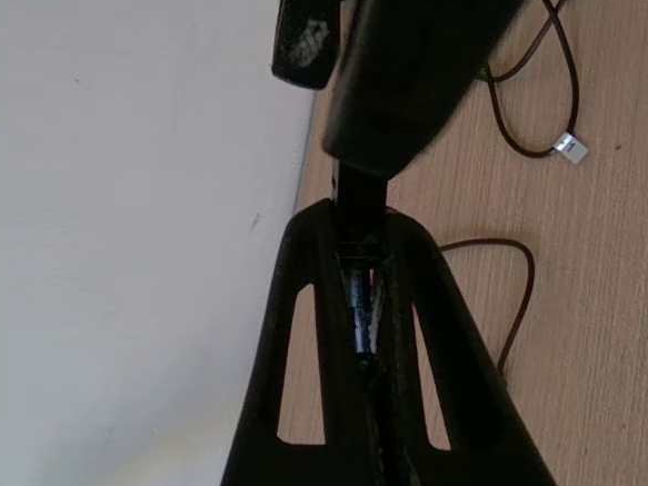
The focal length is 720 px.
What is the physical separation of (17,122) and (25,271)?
86 millimetres

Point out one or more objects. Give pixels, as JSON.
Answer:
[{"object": "plug", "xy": [359, 295]}]

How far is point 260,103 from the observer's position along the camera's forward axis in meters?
0.535

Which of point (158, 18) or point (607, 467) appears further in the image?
point (158, 18)

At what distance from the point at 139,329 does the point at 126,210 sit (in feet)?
0.254

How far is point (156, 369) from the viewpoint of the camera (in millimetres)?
472

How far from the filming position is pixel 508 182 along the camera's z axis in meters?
0.450

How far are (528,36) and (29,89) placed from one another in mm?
307

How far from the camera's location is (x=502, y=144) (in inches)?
18.10

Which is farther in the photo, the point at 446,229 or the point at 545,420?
the point at 446,229

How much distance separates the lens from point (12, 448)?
406 millimetres

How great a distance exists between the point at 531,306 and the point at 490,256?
0.043 metres

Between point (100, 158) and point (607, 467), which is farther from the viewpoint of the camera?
point (100, 158)

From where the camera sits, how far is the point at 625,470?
36.0cm

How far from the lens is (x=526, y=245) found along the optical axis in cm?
43.0

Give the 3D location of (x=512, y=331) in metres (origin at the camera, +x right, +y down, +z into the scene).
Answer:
(0.107, 0.051, 0.420)

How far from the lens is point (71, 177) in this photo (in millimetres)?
433

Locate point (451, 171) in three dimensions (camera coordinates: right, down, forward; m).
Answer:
(0.082, -0.047, 0.483)
